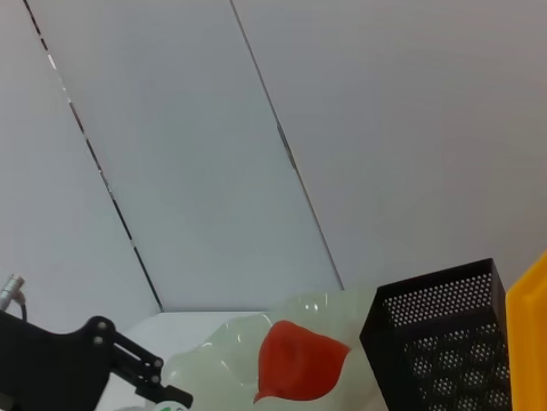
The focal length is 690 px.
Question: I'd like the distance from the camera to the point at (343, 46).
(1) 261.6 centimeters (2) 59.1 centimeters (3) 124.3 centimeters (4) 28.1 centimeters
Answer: 2

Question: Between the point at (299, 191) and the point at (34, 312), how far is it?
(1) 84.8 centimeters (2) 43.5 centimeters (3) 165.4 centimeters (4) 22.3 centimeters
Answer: 2

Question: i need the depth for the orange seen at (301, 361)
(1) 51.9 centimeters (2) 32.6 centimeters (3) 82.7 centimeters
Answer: 1

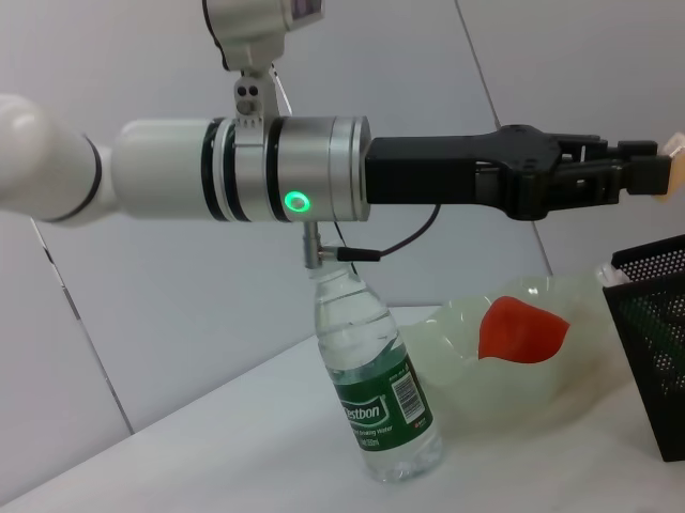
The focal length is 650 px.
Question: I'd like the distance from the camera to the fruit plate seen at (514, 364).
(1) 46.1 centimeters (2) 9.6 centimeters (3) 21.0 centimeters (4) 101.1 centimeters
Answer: 1

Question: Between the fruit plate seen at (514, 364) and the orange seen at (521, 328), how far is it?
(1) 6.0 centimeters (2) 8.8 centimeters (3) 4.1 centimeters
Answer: 1

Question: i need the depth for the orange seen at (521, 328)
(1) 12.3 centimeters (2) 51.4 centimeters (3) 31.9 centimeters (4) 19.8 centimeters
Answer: 2

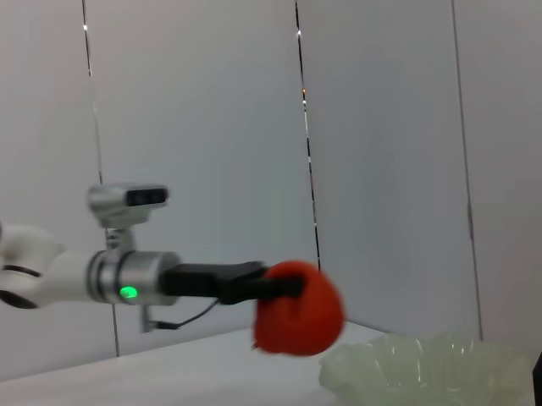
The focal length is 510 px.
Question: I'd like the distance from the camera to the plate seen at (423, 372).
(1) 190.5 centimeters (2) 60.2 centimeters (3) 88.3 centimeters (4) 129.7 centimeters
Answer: 2

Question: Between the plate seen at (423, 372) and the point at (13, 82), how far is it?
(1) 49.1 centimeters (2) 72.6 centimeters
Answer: 2

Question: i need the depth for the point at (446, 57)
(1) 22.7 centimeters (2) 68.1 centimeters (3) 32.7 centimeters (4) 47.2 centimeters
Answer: 2

